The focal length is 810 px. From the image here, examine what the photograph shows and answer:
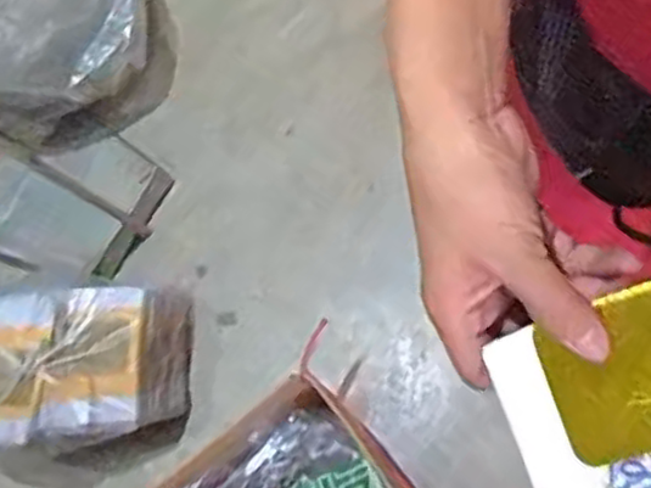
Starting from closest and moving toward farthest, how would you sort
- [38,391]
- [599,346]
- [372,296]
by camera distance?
1. [599,346]
2. [38,391]
3. [372,296]

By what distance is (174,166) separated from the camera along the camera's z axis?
4.615 feet

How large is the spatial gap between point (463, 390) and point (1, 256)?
29.85 inches

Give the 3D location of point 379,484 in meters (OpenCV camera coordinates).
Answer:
(0.070, 0.299, 1.048)

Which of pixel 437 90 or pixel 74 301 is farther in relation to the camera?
pixel 74 301

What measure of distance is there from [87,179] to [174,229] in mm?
171

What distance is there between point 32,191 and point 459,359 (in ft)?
3.88

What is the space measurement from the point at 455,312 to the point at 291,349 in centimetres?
99.6

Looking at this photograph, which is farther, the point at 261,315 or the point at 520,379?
the point at 261,315

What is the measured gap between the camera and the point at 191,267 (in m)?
1.35

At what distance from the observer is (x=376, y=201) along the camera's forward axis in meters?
1.36

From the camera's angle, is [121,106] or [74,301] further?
[121,106]

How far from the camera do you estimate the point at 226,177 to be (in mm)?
1394

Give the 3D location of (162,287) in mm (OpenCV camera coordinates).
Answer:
(-254, 66, 1349)

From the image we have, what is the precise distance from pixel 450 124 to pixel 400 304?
949mm

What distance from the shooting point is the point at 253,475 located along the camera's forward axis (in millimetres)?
1002

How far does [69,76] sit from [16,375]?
0.49 metres

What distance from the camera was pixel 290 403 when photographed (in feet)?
3.38

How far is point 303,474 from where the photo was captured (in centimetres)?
103.3

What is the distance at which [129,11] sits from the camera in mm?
1327

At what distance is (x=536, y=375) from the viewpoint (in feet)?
1.15

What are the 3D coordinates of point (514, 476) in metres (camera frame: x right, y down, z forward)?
(0.264, 0.322, 1.140)

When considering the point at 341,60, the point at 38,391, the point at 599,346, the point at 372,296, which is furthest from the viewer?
the point at 341,60
